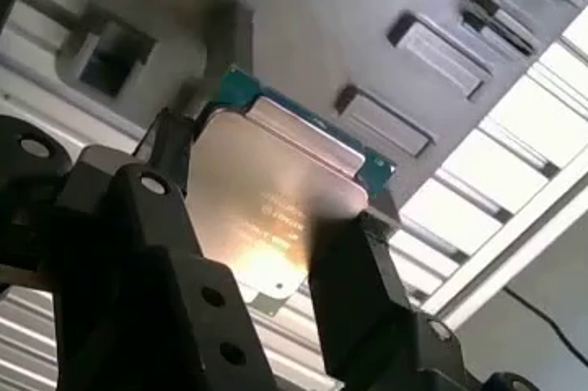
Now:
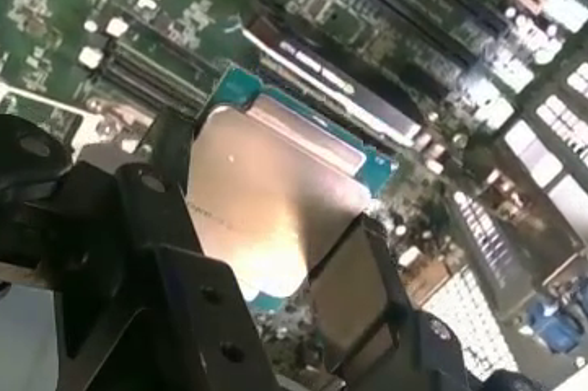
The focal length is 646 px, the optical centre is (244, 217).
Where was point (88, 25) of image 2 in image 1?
out of view
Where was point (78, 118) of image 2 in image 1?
out of view
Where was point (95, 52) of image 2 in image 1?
out of view
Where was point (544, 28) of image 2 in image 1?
out of view
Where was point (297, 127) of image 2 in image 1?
moved
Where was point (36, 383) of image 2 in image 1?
out of view
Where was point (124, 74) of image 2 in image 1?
out of view
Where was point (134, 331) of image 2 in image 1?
on the gripper
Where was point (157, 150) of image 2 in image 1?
on the gripper
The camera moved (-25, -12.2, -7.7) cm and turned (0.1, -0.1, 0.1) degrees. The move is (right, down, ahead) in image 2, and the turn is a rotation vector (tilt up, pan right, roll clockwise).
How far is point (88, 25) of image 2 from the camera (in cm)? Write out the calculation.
Match in image 1: out of view, so can't triangulate
Estimated depth ≈ 31.5 cm
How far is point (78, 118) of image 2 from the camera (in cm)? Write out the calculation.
Match in image 1: out of view, so can't triangulate
Estimated depth ≈ 34.5 cm
